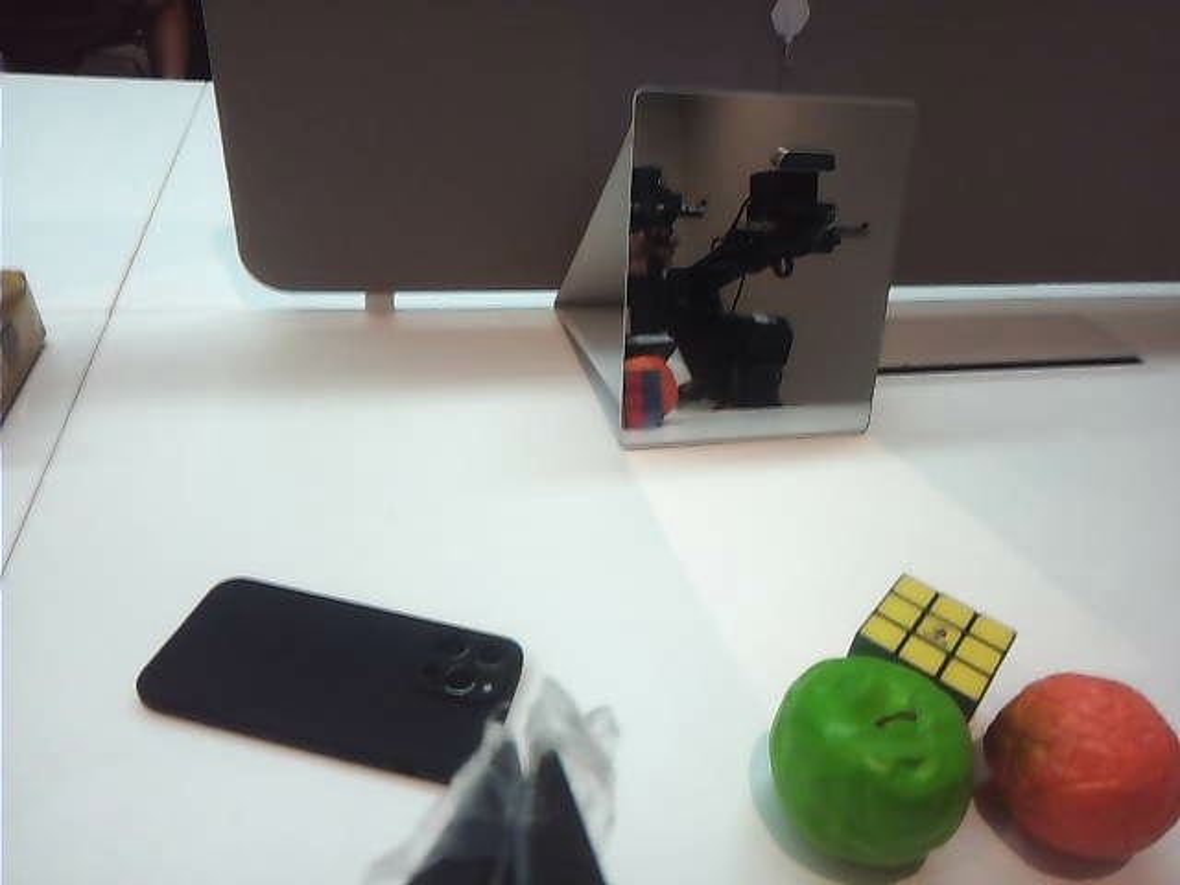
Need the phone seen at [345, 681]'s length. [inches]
6.3 inches.
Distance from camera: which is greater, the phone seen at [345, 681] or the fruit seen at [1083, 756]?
The phone.
